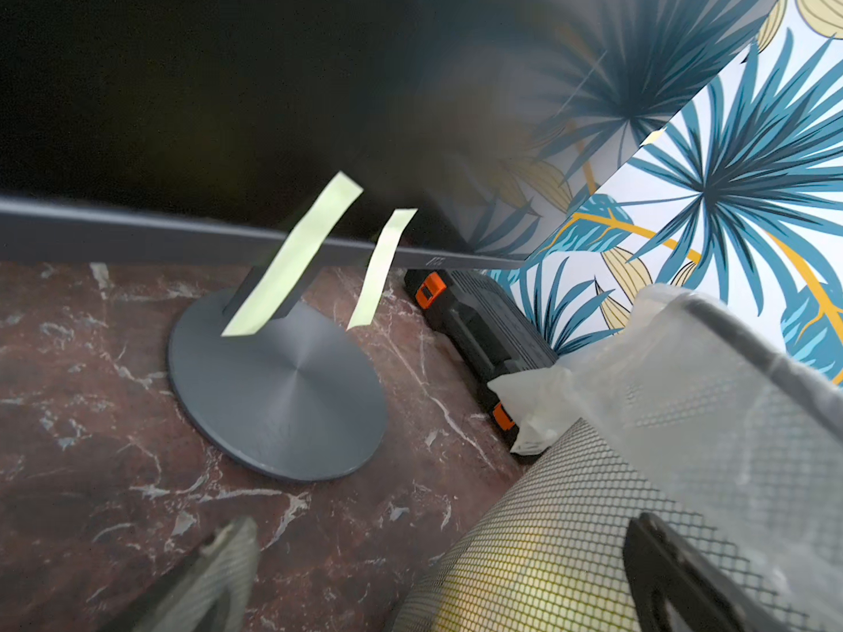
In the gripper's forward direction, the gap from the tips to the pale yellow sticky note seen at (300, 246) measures 9 centimetres.
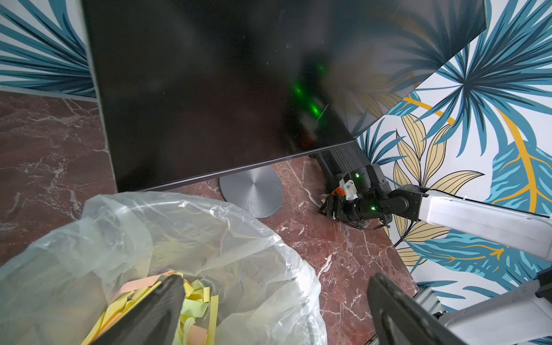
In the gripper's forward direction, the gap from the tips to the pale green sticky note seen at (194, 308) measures 12 centimetres.
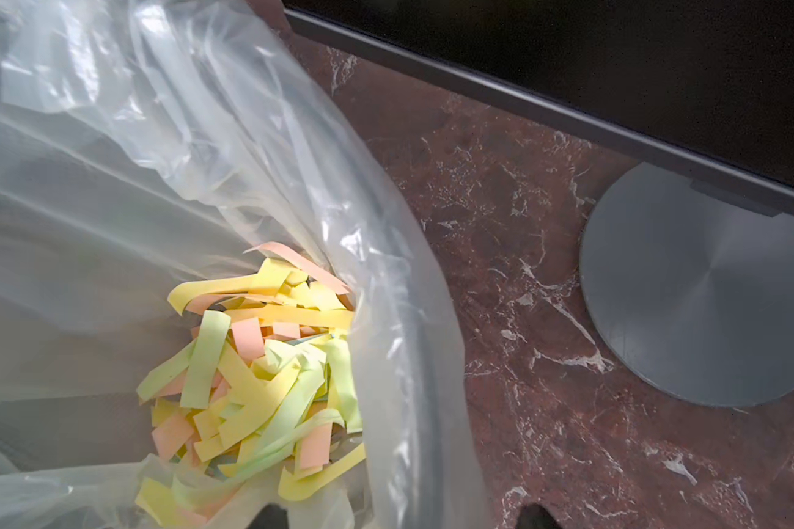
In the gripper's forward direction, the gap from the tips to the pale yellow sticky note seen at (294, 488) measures 11 centimetres.
